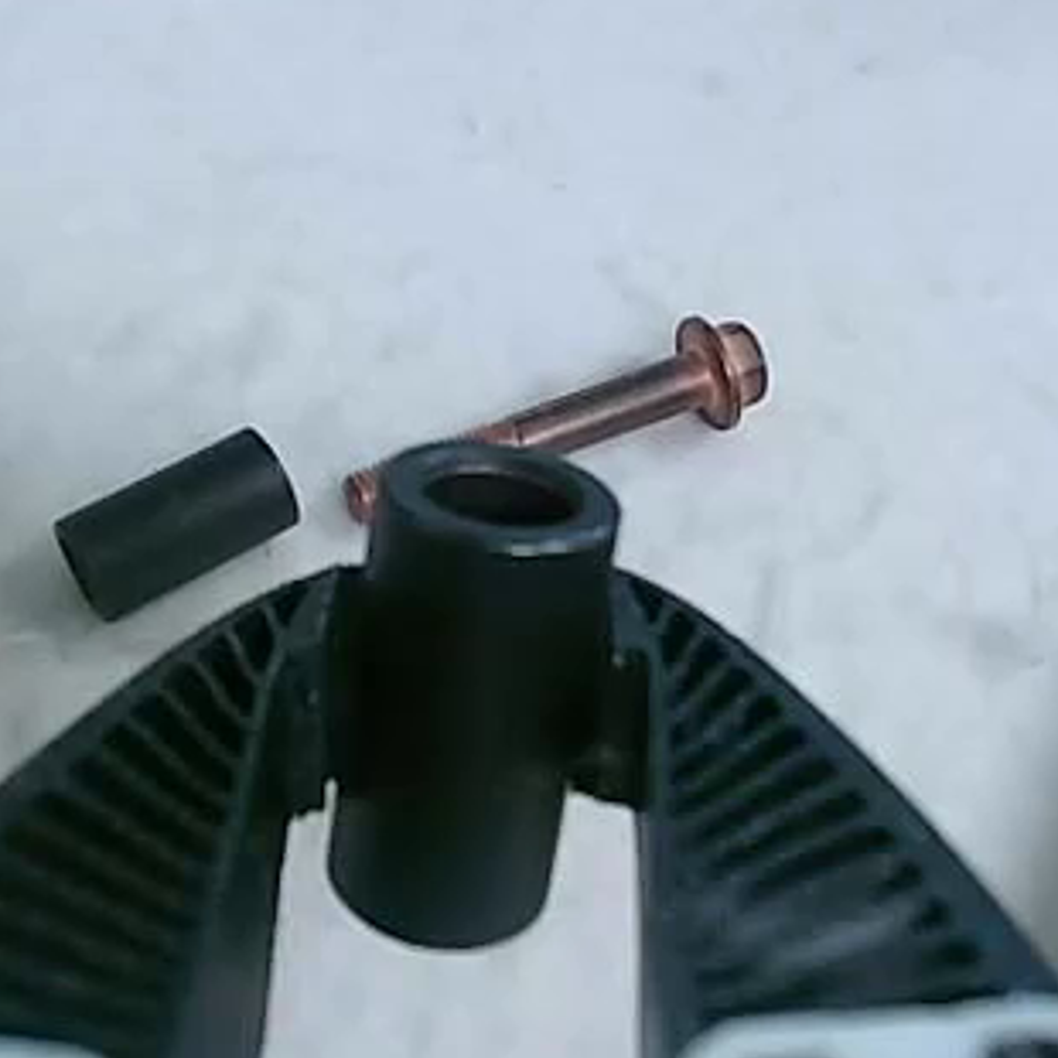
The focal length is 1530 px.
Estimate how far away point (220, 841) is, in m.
0.099
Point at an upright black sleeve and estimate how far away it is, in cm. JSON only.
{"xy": [482, 691], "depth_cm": 12.5}
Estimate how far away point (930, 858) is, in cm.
9.7
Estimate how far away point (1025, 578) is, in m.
0.277
